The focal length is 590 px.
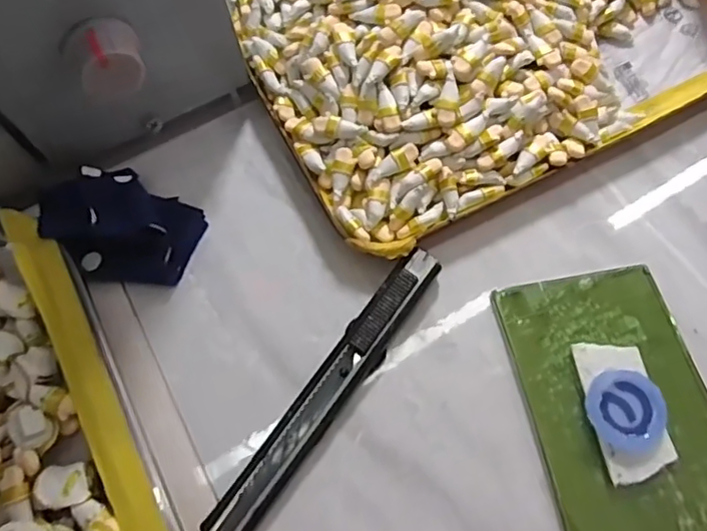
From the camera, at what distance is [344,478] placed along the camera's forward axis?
0.717ft

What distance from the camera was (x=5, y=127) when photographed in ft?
0.696

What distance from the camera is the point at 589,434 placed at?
21.4 centimetres

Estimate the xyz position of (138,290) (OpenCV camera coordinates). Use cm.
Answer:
(-8.5, 0.9, 24.2)

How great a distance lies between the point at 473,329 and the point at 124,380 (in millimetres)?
128

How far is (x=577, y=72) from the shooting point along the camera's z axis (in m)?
0.248

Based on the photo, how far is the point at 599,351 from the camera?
0.220 m

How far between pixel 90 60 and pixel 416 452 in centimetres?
17.3

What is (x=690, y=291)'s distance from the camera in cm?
23.3

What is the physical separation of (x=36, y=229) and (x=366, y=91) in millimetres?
138

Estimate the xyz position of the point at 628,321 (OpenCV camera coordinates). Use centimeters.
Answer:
(10.6, 2.1, 22.5)

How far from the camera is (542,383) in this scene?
221 mm

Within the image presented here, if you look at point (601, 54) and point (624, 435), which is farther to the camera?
point (601, 54)

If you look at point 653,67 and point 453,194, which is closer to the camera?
point 453,194

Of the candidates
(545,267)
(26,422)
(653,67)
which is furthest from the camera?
(653,67)

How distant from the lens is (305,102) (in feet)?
0.820

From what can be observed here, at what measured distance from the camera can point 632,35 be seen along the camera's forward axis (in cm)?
26.7

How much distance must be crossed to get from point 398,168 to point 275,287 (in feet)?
0.225

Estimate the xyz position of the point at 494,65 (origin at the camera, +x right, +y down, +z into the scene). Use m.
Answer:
(0.059, -0.083, 0.234)

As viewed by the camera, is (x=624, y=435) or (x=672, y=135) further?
(x=672, y=135)

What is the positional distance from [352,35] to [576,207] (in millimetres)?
121

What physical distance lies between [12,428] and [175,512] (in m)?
0.064

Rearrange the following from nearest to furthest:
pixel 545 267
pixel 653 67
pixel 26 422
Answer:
1. pixel 26 422
2. pixel 545 267
3. pixel 653 67
